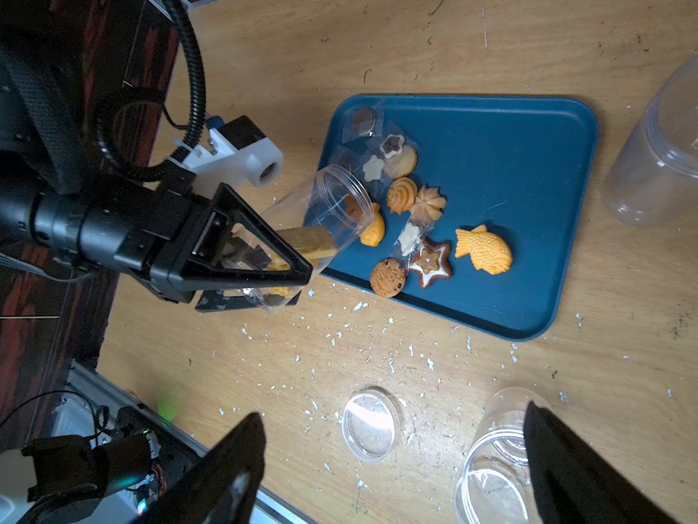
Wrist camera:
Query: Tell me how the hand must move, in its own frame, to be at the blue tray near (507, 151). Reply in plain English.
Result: The move is 0.116 m to the right, 0.045 m up and 0.256 m forward.
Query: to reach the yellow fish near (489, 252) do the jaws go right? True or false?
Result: true
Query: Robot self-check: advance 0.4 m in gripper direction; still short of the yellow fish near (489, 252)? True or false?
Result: false
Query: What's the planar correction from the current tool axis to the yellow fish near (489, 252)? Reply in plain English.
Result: The in-plane displacement from the gripper axis to the yellow fish near (489, 252) amounts to 0.091 m to the right and 0.031 m down.
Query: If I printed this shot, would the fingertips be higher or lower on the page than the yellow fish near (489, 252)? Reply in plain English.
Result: In the shot, the fingertips appear lower than the yellow fish near (489, 252).
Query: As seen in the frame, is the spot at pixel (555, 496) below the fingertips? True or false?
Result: True.
